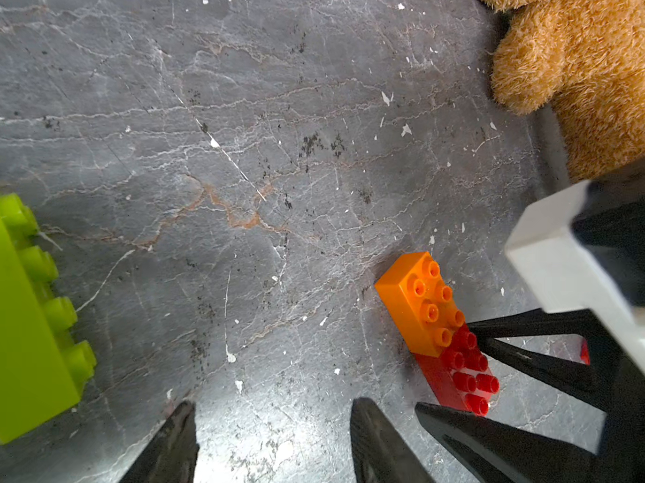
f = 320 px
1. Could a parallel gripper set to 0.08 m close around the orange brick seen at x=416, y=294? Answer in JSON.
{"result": true}
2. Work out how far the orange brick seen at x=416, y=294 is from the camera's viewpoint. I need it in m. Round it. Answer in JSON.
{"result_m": 0.17}
